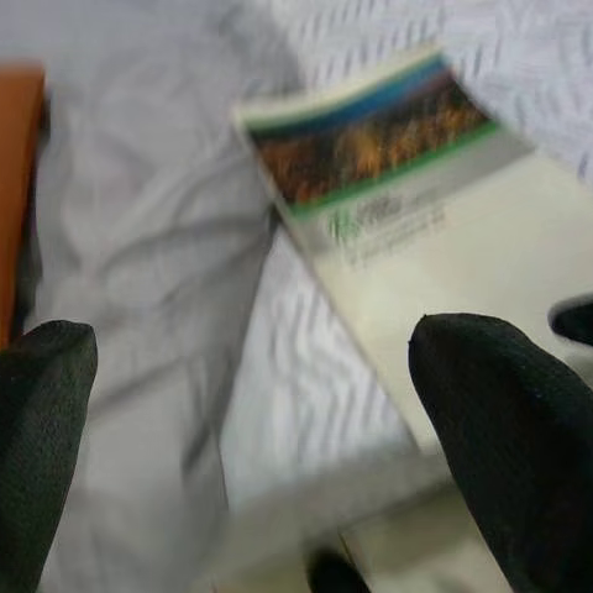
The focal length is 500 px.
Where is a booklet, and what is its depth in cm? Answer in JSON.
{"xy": [418, 209], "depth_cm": 37.2}
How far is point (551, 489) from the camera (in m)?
0.061
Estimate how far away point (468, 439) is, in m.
0.078
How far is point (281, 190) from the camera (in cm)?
36.9
